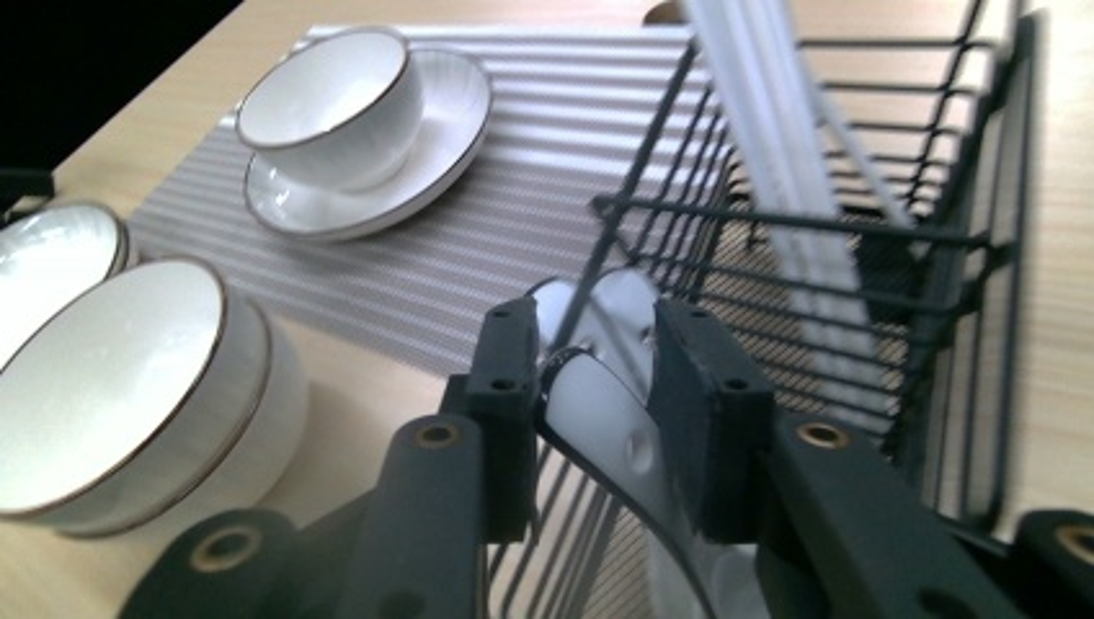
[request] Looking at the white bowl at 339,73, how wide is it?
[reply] Around 119 millimetres.
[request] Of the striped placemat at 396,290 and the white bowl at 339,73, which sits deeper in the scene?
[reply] The white bowl.
